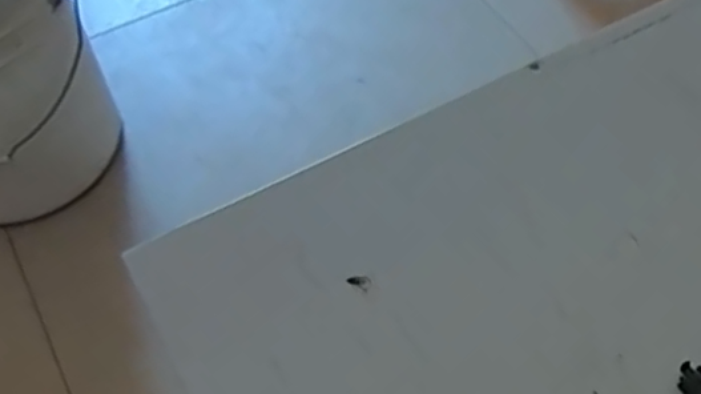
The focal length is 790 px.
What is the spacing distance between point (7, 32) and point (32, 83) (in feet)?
0.191

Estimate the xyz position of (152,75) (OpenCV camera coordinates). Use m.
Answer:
(-0.301, -0.184, 1.216)

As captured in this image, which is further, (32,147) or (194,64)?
(194,64)

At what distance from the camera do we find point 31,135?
0.926 metres

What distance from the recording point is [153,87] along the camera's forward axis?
1.200 m

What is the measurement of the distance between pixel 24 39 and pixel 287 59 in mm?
438

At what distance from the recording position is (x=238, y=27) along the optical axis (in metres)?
1.288

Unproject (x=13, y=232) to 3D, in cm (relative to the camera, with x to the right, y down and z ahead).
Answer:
(-48.2, 5.1, 113.9)

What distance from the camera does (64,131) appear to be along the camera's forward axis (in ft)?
3.145

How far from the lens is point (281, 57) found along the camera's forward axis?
1238 mm

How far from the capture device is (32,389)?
4.068 ft

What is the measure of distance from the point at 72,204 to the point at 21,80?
0.256 meters

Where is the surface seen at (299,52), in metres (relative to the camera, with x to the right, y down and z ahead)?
(-0.078, -0.223, 1.239)

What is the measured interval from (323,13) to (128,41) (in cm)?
31.7

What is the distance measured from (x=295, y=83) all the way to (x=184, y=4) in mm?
267

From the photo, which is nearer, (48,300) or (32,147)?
(32,147)

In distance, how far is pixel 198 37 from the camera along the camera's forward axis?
1.274 metres

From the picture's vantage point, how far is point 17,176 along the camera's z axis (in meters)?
1.010

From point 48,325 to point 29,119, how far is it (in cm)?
41.6

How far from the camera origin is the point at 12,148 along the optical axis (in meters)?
0.941
